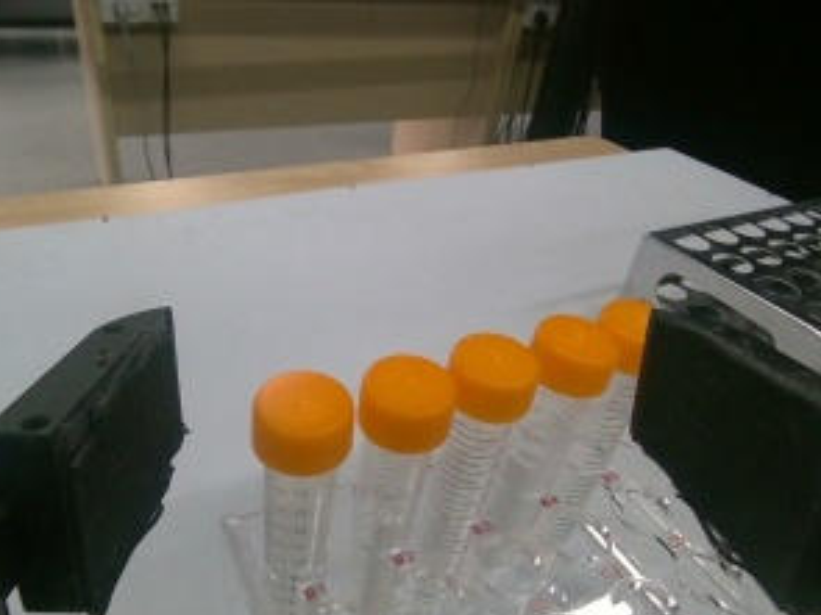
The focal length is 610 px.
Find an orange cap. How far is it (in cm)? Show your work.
Location: (301, 410)
Endpoints: (303, 371), (303, 474)
Size in pixels = 474 - 371 = 103 px
Real size ~ 2.2 cm
Distance from the camera = focal length * real size / size in pixels = 610 * 2.2 / 103 = 13.0 cm
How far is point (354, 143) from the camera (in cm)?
252.6
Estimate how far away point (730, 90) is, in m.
1.20
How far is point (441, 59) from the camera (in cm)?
169.7
